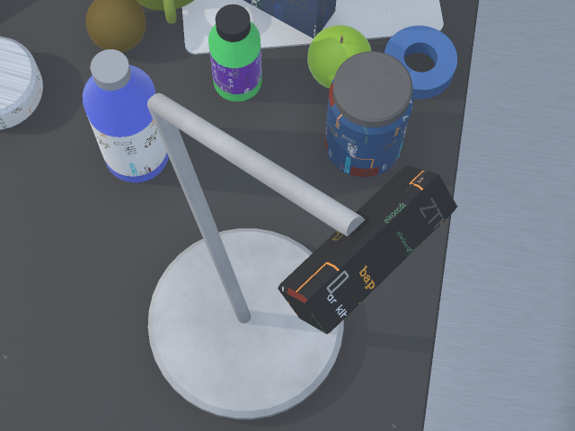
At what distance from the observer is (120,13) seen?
0.95 m

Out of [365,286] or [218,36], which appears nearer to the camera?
[365,286]

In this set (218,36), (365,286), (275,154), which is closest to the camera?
(365,286)

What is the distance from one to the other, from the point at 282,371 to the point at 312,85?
0.927 feet

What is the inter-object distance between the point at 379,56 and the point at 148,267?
276 millimetres

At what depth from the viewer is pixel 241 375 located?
87.2 centimetres

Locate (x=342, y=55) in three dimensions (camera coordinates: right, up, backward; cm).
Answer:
(5.0, 14.6, -94.1)

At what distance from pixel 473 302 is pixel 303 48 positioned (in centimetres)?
72.7

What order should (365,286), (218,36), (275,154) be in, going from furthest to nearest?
(275,154), (218,36), (365,286)

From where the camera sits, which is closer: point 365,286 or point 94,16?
point 365,286

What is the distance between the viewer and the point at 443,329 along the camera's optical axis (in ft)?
5.23

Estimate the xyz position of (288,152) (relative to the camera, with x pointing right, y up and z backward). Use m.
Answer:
(0.001, 0.059, -0.966)

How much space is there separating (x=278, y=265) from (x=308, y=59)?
0.20 metres

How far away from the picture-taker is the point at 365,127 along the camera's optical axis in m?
0.86

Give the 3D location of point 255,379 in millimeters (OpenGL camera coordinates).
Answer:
(-27, -138, -871)

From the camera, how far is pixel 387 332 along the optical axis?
905 millimetres

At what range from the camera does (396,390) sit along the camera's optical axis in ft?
2.91

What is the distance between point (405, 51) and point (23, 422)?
0.48 m

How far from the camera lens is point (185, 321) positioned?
889 mm

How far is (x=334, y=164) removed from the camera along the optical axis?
0.95 meters

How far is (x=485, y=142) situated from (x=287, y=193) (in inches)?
48.90

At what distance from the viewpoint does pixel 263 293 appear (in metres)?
0.90
